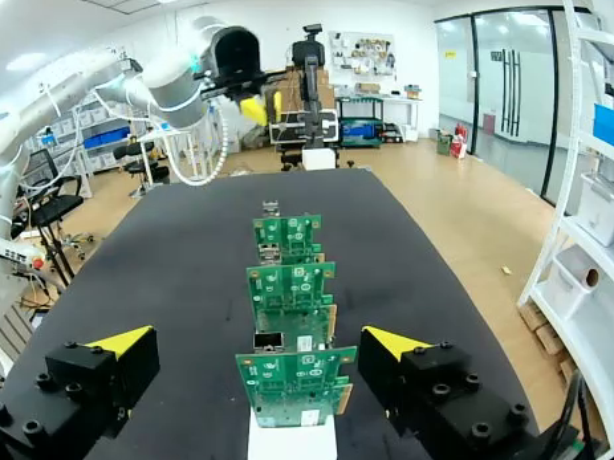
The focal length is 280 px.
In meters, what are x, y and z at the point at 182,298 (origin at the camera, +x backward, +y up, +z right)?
(-0.375, -0.102, -0.181)

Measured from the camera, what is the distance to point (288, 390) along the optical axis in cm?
15.5

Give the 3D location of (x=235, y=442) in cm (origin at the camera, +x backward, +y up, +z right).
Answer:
(-20.1, -19.9, -6.0)

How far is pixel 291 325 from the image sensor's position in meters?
0.238

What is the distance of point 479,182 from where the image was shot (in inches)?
106.67

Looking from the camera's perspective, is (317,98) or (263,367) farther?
(317,98)

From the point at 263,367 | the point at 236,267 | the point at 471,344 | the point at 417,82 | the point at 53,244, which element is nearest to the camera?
the point at 263,367

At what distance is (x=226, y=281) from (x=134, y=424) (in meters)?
0.253

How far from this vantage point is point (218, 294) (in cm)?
38.5

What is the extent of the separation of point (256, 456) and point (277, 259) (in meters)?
0.199

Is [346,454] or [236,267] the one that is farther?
[236,267]

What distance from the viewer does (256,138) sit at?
12.714 feet

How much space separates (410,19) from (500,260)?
158.04 inches

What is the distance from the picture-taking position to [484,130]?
3.414 meters

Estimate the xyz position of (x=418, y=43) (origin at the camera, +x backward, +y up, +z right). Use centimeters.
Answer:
(-356.5, 301.3, 192.8)

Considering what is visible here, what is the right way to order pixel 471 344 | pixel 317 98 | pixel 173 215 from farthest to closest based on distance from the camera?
pixel 317 98
pixel 173 215
pixel 471 344

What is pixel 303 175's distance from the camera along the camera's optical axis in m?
0.788

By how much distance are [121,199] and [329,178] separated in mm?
2977

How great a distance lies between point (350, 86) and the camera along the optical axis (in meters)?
3.874

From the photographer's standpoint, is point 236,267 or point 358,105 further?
point 358,105

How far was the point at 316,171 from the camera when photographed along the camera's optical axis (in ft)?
2.647

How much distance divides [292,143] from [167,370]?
2.983m

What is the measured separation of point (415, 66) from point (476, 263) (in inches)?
144.45
